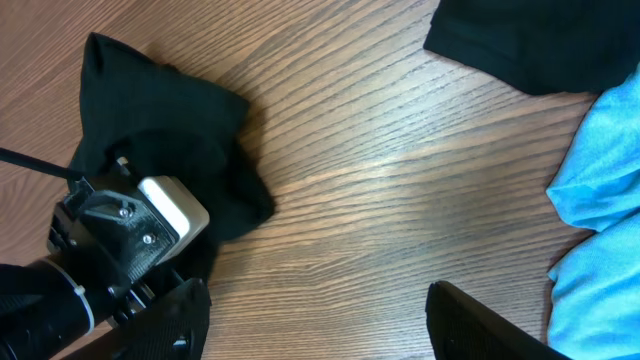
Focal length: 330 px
(1) What depth does the camera see the surface at (407, 282) at? Tell me briefly.
Solution: Close to 25.4 cm.
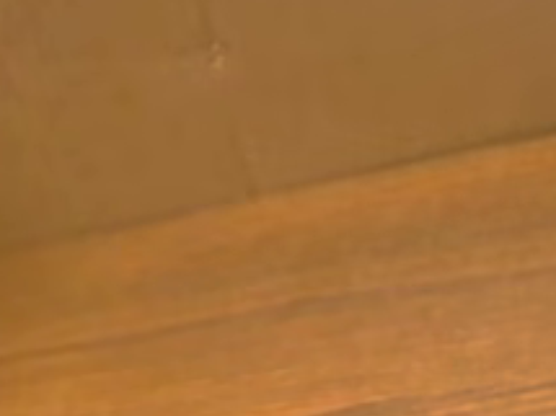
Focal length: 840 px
(2) What depth does the camera see the surface at (350, 112) at? Tell me briefly.
Solution: Close to 60.1 cm.
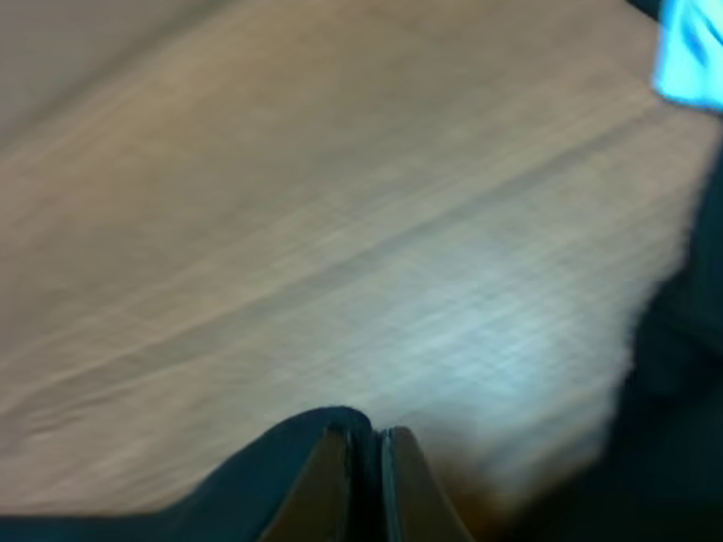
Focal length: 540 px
(3) What depth does the camera see the surface at (265, 142) at? Tell me briefly.
Solution: Close to 25.6 cm.
